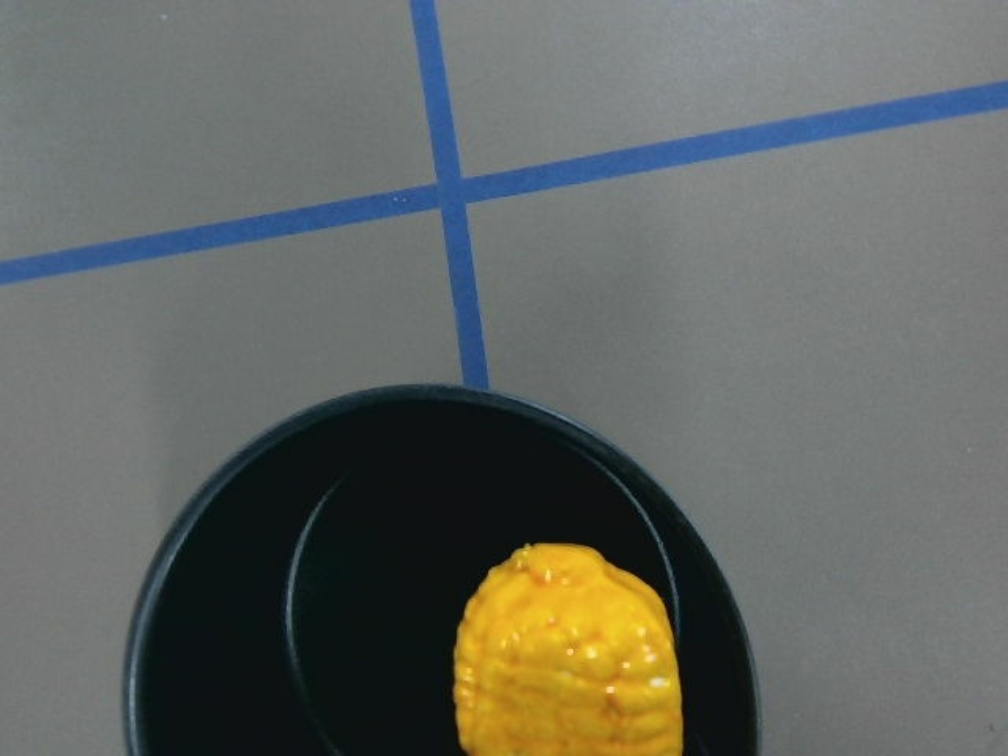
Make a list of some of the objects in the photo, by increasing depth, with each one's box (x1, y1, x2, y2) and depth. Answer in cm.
1. yellow corn cob: [454, 543, 682, 756]; 16.7 cm
2. black bowl: [124, 386, 759, 756]; 28.1 cm

